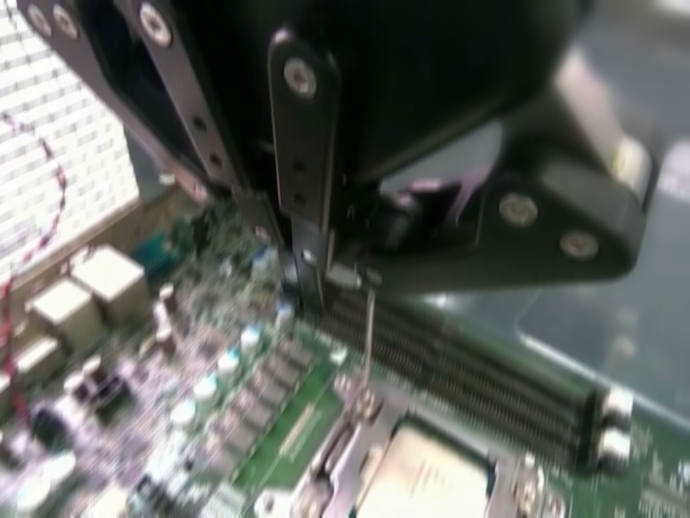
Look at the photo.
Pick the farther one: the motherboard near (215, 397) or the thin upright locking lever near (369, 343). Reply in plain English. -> The thin upright locking lever, it's more distant.
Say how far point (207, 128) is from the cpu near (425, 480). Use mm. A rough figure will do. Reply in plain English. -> Somewhere around 141 millimetres.
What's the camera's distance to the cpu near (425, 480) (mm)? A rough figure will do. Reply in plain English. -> The depth is 156 millimetres.
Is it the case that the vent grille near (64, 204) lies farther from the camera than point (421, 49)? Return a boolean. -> true
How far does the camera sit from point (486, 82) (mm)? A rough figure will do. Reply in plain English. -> Close to 58 millimetres.
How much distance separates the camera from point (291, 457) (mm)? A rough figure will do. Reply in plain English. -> I'd estimate 162 millimetres.
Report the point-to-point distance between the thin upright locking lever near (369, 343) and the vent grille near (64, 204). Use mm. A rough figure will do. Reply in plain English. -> Approximately 136 millimetres.
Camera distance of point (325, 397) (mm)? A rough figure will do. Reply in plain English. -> Depth: 180 millimetres.
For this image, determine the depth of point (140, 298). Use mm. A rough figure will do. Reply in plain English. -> Close to 181 millimetres.
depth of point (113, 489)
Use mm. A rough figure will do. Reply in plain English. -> 130 millimetres.
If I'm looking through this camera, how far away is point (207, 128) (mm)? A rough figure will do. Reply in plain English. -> That's 82 millimetres.
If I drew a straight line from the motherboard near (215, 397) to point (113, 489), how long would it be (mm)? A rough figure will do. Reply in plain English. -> 47 millimetres
